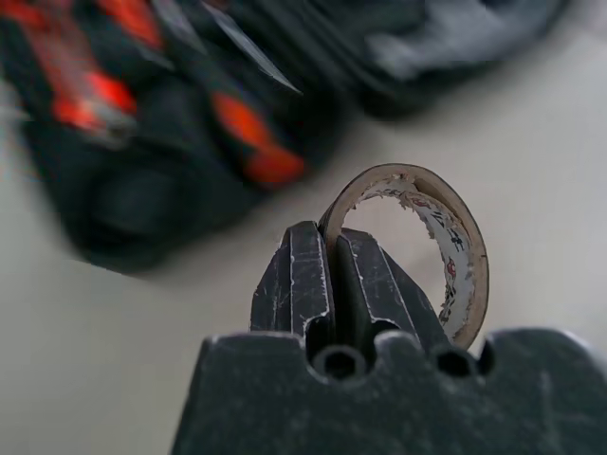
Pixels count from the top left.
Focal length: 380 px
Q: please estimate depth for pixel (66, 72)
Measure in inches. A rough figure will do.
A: 8 inches
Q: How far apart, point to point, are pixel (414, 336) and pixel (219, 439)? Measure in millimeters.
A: 34 millimeters
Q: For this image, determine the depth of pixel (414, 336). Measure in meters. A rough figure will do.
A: 0.06 meters
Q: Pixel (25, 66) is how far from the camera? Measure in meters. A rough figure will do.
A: 0.20 meters
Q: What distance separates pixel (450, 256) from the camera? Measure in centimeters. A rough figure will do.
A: 13 centimeters
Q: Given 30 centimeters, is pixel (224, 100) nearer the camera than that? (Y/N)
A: Y
